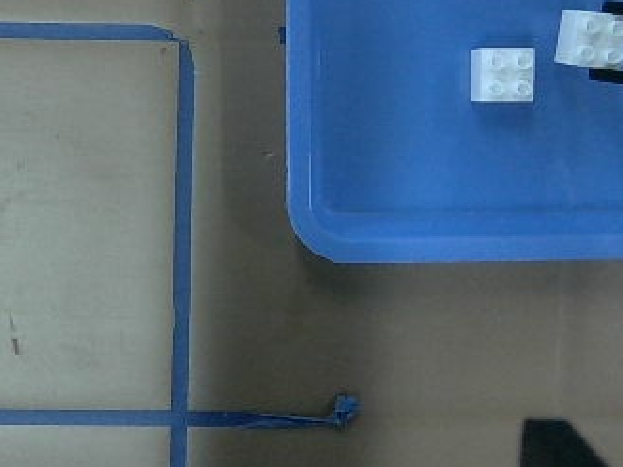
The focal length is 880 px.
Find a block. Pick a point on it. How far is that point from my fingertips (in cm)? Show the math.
Where the fingertips would meet: pixel (254, 430), depth ≈ 16.0 cm
Block: pixel (500, 71), depth ≈ 52.3 cm
Ahead = object depth - fingertip depth = 52.3 - 16.0 = 36.3 cm
Right of the fingertips ≈ 17.3 cm
Down from the fingertips ≈ -8.1 cm
Straight-line distance = √(ahead² + right² + down²) = √(36.3² + 17.3² + (-8.1)²) = 41.0 cm
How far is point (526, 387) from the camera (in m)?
0.552
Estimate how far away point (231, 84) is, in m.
0.541
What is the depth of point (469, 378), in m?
0.551
